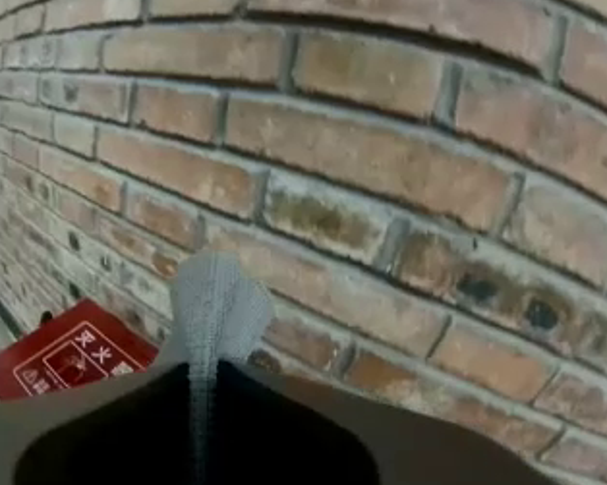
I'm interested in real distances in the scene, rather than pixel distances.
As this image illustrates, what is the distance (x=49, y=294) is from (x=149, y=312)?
0.361 m

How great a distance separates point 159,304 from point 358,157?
301 millimetres

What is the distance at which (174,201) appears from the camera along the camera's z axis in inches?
11.33

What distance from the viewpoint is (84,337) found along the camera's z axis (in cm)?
31.4

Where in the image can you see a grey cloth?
[213,302]

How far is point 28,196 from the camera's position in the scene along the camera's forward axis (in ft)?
1.292

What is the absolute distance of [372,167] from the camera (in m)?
0.224

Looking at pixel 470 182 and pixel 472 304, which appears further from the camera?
pixel 472 304

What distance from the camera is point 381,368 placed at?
0.276m

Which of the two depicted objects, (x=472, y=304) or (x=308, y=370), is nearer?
(x=472, y=304)

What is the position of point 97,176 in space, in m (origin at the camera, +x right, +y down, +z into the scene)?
(-0.268, -0.088, 0.312)

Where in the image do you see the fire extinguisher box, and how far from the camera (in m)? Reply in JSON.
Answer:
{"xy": [70, 360], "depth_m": 0.279}

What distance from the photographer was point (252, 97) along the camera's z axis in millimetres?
229

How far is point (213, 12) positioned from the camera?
0.209 m

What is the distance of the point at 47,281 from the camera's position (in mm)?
460

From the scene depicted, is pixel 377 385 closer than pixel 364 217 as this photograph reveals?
No

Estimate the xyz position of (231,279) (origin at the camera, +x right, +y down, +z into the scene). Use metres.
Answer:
(-0.028, 0.015, 0.111)

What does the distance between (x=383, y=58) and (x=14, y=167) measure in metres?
0.670

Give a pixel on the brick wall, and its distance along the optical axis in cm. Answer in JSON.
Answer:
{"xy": [461, 70], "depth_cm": 18.4}

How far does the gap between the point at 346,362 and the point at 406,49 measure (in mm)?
270
